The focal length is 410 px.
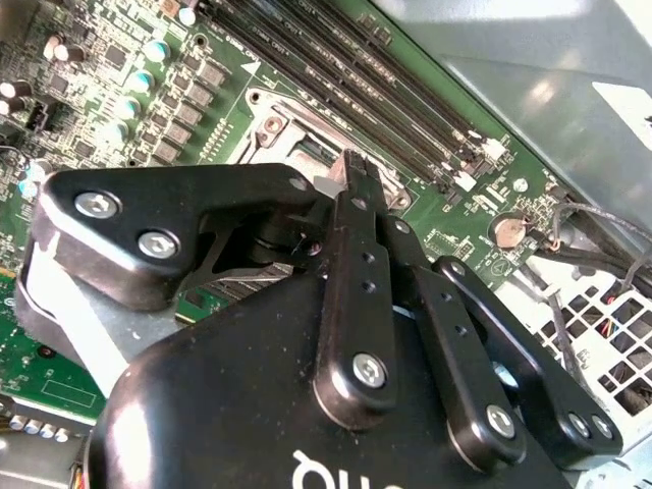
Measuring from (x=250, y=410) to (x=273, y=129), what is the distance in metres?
0.157

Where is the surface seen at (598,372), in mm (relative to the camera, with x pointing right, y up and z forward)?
(174, -82, 253)

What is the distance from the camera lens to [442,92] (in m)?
0.202

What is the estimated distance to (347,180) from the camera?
0.474ft

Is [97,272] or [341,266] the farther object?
[341,266]

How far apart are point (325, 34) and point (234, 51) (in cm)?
4.2

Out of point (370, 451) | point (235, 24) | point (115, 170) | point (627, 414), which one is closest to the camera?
point (370, 451)

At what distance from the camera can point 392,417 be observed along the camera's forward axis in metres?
0.072

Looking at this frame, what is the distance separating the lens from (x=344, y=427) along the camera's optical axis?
6.6 centimetres

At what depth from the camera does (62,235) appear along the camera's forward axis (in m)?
0.070

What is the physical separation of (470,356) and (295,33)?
158 mm

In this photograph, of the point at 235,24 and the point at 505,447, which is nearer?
the point at 505,447

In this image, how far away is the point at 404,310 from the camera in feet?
0.336

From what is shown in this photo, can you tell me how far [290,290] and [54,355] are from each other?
163mm

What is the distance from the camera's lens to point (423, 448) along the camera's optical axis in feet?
0.227

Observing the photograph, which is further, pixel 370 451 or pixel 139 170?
pixel 139 170

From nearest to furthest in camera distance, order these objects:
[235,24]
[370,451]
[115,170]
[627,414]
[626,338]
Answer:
[370,451]
[115,170]
[235,24]
[627,414]
[626,338]

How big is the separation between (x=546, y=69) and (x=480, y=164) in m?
0.090

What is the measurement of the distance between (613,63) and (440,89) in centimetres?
11.9

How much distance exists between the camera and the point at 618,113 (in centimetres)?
10.9

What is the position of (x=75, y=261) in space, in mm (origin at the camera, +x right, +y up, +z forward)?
(-45, -3, 72)

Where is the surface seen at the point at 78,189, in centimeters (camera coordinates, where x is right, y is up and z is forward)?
(-4.6, 1.0, 7.6)

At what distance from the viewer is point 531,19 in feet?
0.316
